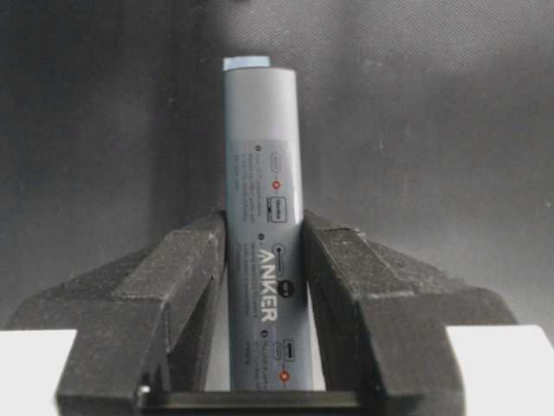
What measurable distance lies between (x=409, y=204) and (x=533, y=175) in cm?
5.3

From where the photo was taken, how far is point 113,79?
0.210 meters

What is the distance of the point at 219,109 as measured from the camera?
0.212 metres

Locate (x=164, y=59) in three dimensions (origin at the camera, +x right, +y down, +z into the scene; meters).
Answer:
(-0.040, -0.056, 0.212)

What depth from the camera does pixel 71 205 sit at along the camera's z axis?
20.9cm

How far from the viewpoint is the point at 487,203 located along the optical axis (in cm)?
22.1

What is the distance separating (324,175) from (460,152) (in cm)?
5.6

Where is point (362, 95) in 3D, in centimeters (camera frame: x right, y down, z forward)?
(3.8, -4.3, 21.8)

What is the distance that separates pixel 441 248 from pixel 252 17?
0.117 meters

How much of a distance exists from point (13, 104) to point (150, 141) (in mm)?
53

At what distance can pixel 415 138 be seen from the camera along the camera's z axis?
21.9cm

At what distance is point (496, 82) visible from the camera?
221mm

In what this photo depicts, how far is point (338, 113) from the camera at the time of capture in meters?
0.217

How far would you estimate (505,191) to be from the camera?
0.726ft
